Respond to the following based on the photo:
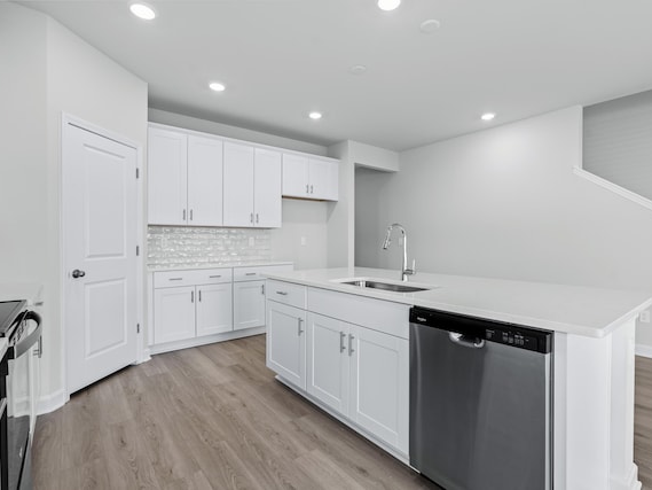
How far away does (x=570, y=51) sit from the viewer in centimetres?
258

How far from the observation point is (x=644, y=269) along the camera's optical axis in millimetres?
3258

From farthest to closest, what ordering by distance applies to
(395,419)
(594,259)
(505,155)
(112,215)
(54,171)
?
(505,155)
(594,259)
(112,215)
(54,171)
(395,419)

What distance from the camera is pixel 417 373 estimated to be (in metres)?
1.59

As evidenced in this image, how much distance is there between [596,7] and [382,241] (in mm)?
4167

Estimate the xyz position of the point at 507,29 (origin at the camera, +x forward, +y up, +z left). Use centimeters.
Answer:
(233, 152, -128)

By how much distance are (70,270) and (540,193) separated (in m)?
4.71

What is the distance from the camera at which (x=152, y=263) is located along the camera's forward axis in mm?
3772

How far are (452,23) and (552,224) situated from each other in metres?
2.69

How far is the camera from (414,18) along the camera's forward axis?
2.27 m

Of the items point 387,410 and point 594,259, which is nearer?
point 387,410

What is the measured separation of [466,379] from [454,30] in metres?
2.33

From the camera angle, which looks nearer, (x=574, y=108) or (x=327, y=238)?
(x=574, y=108)

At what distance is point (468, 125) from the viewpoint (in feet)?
14.2

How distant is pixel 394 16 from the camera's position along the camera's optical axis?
225cm

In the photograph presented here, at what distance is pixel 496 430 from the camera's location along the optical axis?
4.19 ft

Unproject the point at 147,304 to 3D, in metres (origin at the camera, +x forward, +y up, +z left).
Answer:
(3.36, -0.58, 1.74)

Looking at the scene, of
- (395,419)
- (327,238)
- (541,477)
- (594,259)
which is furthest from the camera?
(327,238)

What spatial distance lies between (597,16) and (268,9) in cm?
219

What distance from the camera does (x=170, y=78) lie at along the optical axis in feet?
10.4

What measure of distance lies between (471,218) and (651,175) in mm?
1950

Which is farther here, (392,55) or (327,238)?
(327,238)

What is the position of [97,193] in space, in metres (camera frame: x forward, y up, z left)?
(2.73, 0.41, 1.80)
